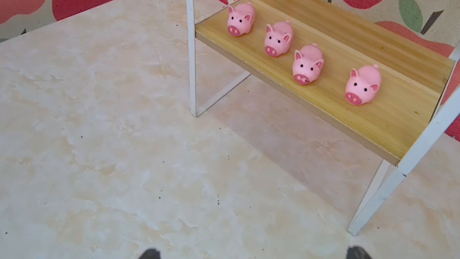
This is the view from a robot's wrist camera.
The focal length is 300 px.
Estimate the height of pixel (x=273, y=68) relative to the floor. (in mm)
161 mm
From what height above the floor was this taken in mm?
387 mm
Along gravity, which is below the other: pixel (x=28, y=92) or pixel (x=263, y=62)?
pixel (x=28, y=92)
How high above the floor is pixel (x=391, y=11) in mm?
139 mm
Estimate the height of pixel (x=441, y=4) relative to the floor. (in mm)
177 mm
